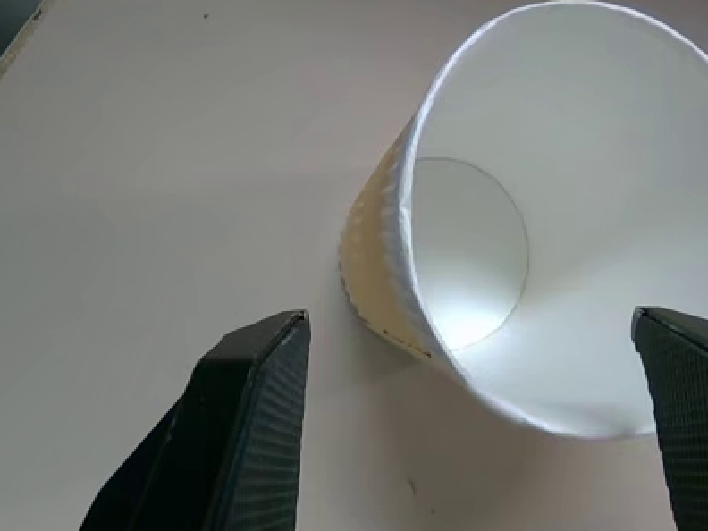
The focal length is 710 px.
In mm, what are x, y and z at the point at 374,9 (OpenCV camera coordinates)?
(6, -71, 195)

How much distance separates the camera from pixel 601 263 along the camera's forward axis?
0.169 meters

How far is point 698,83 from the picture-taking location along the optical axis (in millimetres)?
127

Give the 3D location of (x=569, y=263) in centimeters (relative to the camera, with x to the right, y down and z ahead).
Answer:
(5.7, 0.0, 18.2)

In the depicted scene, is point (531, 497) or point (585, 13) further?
point (531, 497)

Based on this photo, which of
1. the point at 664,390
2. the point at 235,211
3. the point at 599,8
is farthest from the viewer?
the point at 235,211

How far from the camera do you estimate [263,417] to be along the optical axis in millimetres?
76

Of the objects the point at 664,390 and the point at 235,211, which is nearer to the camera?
the point at 664,390

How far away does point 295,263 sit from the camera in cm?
18.6

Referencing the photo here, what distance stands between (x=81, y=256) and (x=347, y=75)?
0.083 metres

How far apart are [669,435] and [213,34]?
0.481 feet

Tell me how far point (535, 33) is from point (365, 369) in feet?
0.328

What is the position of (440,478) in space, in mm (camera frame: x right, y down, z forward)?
(24, 58, 191)

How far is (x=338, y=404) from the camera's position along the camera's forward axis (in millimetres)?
186

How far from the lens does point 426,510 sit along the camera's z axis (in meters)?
0.190

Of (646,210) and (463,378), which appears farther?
(646,210)

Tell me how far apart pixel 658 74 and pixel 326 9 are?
0.314 feet

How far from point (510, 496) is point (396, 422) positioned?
40 millimetres

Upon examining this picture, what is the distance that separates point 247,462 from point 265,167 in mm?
125

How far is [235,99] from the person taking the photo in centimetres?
18.4

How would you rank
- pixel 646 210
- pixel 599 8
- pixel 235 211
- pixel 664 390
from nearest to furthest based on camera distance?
1. pixel 664 390
2. pixel 599 8
3. pixel 646 210
4. pixel 235 211

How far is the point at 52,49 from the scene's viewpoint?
0.174m

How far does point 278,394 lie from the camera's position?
83 mm
